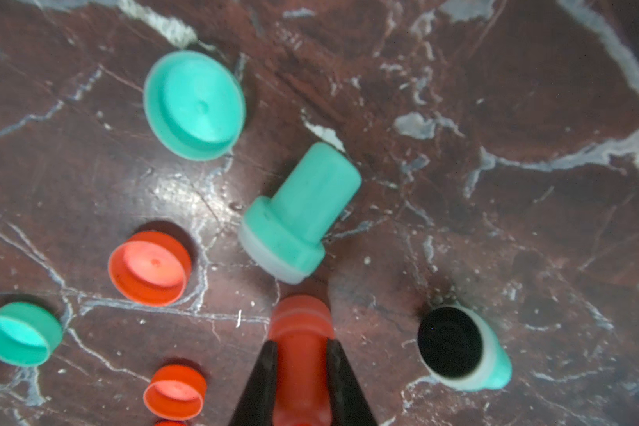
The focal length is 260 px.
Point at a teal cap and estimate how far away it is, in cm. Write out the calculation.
Location: (195, 104)
Edges: (171, 150), (216, 60)
Apparent size = √((216 - 171)² + (150 - 60)²) = 101 px
Physical size ≈ 2.7 cm
Depth = focal length × physical size / apparent size = 260 × 2.7 / 101 = 7.0 cm
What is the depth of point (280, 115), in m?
0.080
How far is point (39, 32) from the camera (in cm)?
7.2
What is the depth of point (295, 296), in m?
0.106
